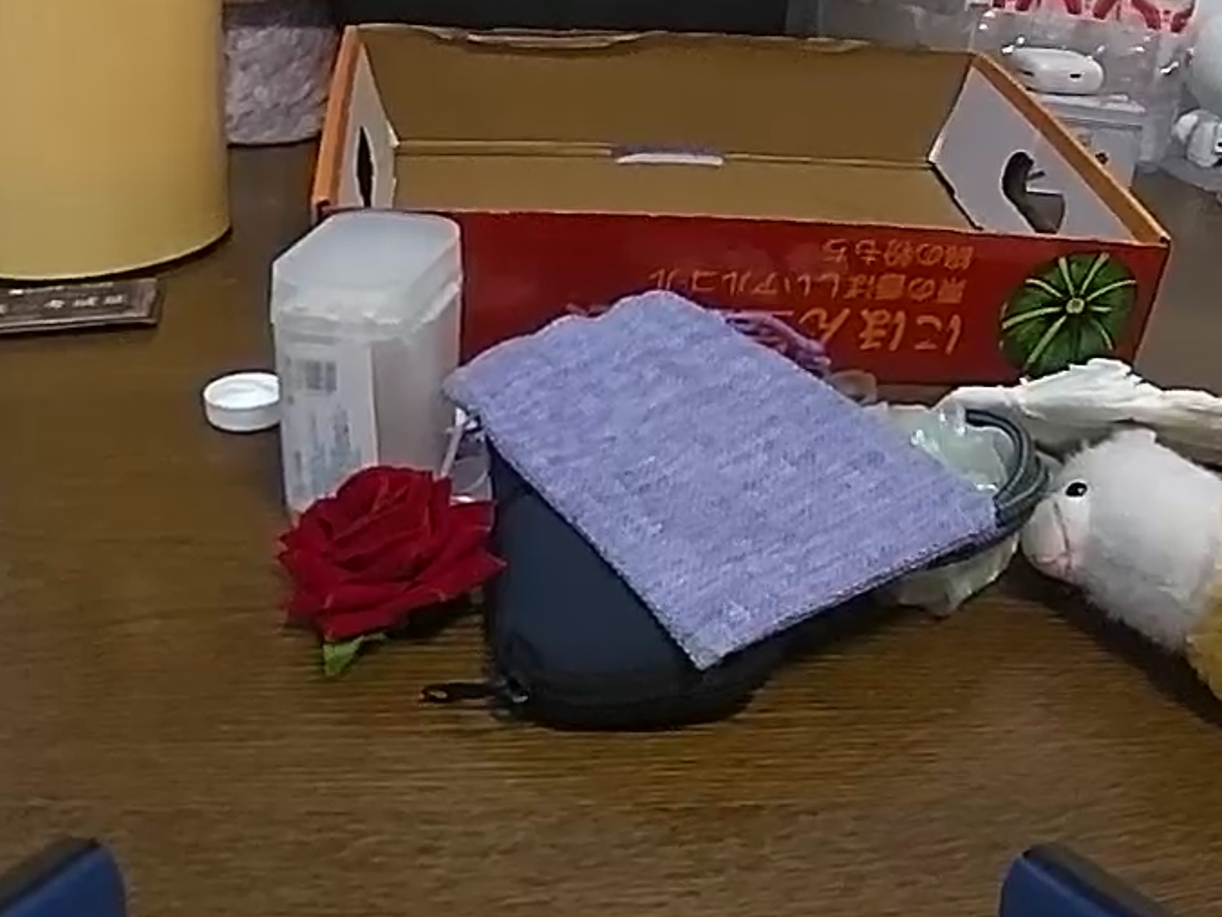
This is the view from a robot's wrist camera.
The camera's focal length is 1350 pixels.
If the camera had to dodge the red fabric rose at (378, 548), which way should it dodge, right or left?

right

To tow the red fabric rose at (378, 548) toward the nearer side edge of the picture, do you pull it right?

no

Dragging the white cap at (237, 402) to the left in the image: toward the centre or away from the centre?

away from the centre

